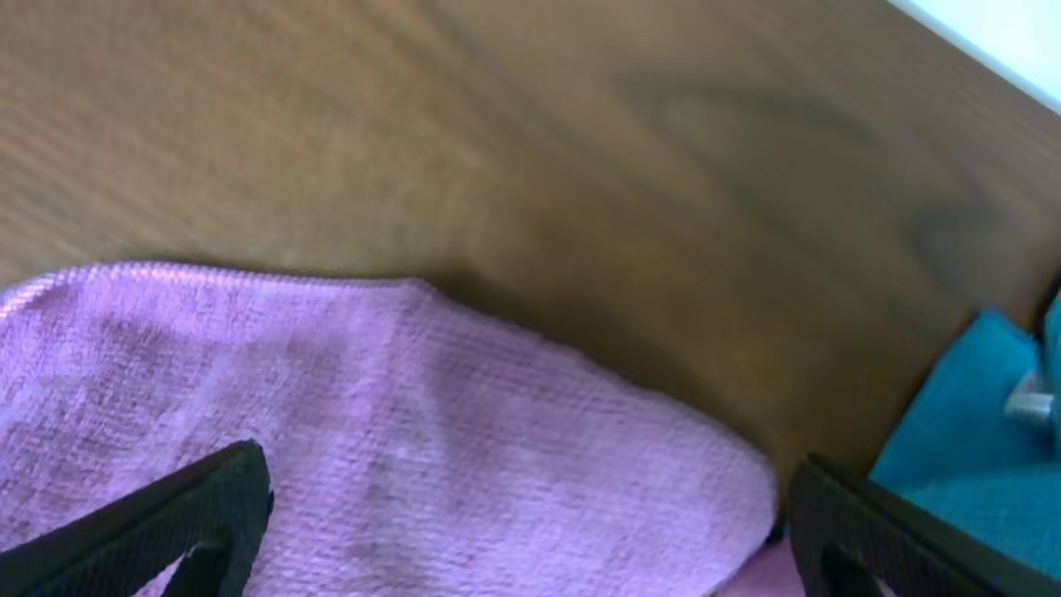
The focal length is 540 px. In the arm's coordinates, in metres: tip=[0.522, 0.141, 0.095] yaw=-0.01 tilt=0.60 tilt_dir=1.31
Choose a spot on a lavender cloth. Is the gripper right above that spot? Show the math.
Lavender cloth: at (488, 473)
Where the gripper would land: (479, 434)
Error right in the image ≈ 0.003 m
Error up in the image ≈ -0.014 m
Image right, in the arm's axes = (cos(yaw), sin(yaw)) = (cos(-0.01), sin(-0.01)) = (1.000, -0.010)
Image up, in the arm's axes = (-sin(yaw), cos(yaw)) = (0.010, 1.000)
Move = error right * image right + error up * image up = 0.003 * (1.000, -0.010) + (-0.014) * (0.010, 1.000) = (0.003, -0.014) m
Target = tip + move = (0.522, 0.141) + (0.003, -0.014) = (0.525, 0.127) m
Length of the move = sqrt(0.003^2 + (-0.014)^2) = 0.014 m
Lined up (within 0.02 m)? 0.014 < 0.02, so yes
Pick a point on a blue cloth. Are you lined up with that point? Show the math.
Blue cloth: at (967, 463)
Where the gripper would land: (479, 434)
Error right in the image ≈ 0.193 m
Error up in the image ≈ -0.013 m
Image right, in the arm's axes = (cos(yaw), sin(yaw)) = (cos(-0.01), sin(-0.01)) = (1.000, -0.010)
Image up, in the arm's axes = (-sin(yaw), cos(yaw)) = (0.010, 1.000)
Move = error right * image right + error up * image up = 0.193 * (1.000, -0.010) + (-0.013) * (0.010, 1.000) = (0.193, -0.015) m
Target = tip + move = (0.522, 0.141) + (0.193, -0.015) = (0.715, 0.126) m
Length of the move = sqrt(0.193^2 + (-0.015)^2) = 0.194 m
Lined up (within 0.02 m)? 0.194 >= 0.02, so no
